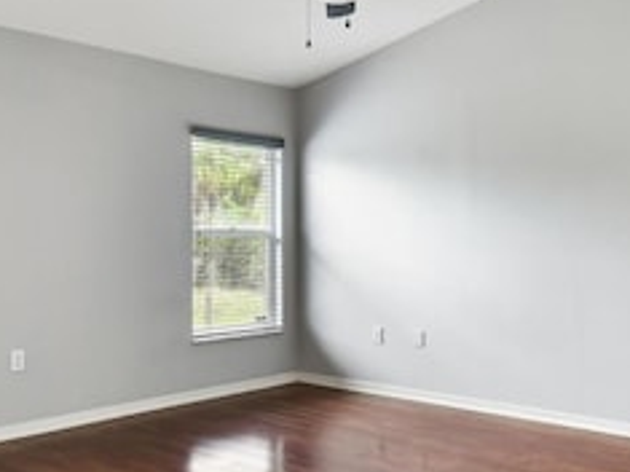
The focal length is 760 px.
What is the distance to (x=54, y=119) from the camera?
4.84 m

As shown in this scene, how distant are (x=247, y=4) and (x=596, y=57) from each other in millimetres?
2217

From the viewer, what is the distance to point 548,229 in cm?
497

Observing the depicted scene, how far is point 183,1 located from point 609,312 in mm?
3230

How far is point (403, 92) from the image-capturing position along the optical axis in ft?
18.9

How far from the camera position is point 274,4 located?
479 centimetres

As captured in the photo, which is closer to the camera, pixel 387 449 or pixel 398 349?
pixel 387 449

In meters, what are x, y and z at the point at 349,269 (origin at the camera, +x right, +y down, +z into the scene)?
(0.28, 0.27, 6.07)

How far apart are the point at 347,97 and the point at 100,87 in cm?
196

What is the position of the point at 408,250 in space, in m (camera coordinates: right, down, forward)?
(0.71, 0.12, 5.70)

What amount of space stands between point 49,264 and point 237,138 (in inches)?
72.3

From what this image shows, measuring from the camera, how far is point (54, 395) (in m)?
4.83

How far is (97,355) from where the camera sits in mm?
5043

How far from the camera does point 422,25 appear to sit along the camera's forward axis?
18.3ft

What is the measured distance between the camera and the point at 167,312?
5.46 meters

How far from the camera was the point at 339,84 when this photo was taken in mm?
6151

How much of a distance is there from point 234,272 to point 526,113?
2515 millimetres

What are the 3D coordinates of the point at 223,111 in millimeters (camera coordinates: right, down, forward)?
(-699, -956, 5898)

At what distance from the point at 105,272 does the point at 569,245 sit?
3.05m
